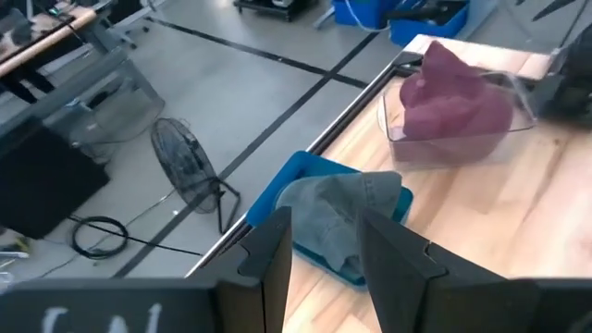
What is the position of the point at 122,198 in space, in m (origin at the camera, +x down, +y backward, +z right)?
(0.188, -1.933, -1.144)

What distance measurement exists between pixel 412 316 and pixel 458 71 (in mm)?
542

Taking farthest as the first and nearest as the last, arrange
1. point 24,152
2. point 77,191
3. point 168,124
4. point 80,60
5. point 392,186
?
point 80,60
point 77,191
point 24,152
point 168,124
point 392,186

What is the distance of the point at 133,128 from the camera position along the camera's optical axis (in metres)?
2.388

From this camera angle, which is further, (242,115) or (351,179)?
(242,115)

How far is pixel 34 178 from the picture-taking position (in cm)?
177.2

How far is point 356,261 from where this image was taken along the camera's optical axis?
1.439ft

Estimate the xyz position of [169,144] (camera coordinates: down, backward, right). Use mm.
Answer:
(-122, -1475, -636)

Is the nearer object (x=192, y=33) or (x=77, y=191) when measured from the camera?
(x=77, y=191)

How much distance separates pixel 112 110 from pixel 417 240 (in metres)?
3.097

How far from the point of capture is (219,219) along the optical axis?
155.1cm

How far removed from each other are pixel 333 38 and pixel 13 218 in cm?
253.1

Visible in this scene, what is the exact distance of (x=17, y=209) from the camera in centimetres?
172.4

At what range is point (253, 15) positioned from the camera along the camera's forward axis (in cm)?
316.2

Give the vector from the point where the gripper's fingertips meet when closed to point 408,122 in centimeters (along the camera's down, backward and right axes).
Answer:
(-10.0, -40.4, 17.8)

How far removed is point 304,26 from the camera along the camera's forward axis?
108.87 inches

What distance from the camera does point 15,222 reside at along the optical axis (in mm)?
1725

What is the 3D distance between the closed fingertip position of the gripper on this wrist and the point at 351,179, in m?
0.387

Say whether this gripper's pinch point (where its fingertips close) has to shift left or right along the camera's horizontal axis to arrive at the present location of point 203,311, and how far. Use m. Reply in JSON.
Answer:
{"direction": "left", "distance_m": 0.022}

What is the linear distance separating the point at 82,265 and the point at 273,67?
1893mm

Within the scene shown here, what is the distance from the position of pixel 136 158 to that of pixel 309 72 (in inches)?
56.41

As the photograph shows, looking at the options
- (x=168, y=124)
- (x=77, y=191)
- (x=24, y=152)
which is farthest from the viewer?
(x=77, y=191)

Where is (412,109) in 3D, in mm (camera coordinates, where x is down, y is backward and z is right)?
(-103, -517, 196)

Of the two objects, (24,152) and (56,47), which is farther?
(56,47)

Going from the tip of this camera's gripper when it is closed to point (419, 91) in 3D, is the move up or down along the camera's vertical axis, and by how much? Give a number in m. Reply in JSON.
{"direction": "up", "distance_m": 0.162}

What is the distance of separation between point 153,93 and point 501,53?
251.3 centimetres

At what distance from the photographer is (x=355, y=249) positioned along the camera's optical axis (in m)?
0.407
